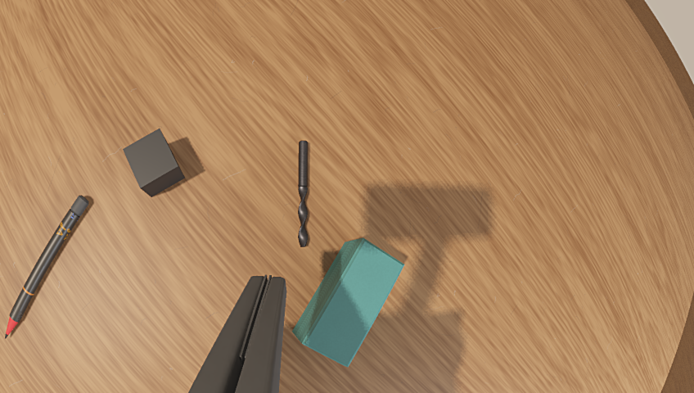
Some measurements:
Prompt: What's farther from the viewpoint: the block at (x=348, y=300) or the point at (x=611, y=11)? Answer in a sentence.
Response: The more distant is the point at (x=611, y=11).

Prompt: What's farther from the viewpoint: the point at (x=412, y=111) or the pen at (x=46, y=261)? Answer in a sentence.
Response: The more distant is the point at (x=412, y=111).

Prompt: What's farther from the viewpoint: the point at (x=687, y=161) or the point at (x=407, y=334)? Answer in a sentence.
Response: The more distant is the point at (x=687, y=161).

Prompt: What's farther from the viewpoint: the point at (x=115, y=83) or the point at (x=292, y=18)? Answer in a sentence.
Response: The more distant is the point at (x=292, y=18).

